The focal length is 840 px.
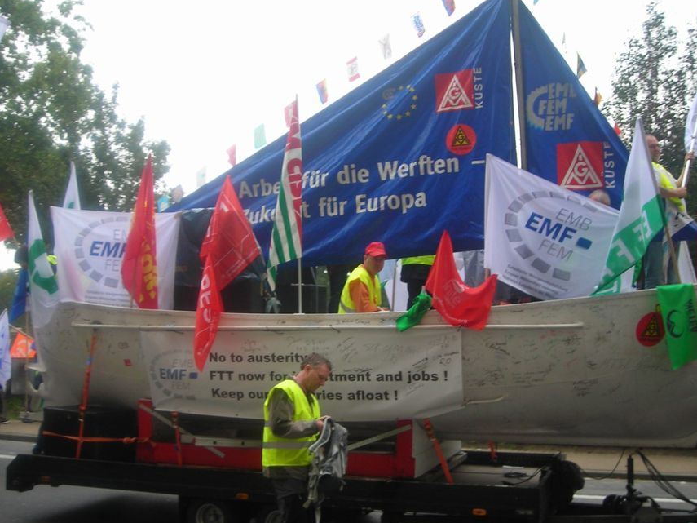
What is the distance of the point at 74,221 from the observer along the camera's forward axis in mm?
8275

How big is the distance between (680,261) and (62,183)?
1972 cm

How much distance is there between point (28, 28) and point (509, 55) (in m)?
20.8

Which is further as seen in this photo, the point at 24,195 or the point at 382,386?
the point at 24,195

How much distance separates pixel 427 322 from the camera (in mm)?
6691

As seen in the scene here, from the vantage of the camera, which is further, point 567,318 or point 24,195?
point 24,195

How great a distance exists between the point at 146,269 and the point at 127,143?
2284cm

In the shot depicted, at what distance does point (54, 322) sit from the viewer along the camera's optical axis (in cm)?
824

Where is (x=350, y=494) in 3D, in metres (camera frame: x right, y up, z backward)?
(0.01, -1.90, -6.90)

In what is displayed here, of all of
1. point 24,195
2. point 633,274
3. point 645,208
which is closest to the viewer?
point 645,208

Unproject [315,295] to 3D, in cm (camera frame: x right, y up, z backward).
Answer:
(-36, -37, -921)

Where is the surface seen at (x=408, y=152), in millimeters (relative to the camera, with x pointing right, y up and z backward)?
(569, 1030, -7958)

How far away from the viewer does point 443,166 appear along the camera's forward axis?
781 cm

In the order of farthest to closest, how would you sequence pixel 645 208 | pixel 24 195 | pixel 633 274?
pixel 24 195
pixel 633 274
pixel 645 208

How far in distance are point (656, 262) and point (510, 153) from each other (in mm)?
1666

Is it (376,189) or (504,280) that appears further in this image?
(376,189)

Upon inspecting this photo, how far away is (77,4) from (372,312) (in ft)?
78.1

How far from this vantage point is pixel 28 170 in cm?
2283

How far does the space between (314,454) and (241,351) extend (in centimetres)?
179

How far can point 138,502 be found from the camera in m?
9.62

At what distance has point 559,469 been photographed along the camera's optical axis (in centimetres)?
704

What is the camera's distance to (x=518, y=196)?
22.0ft

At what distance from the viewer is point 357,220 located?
320 inches
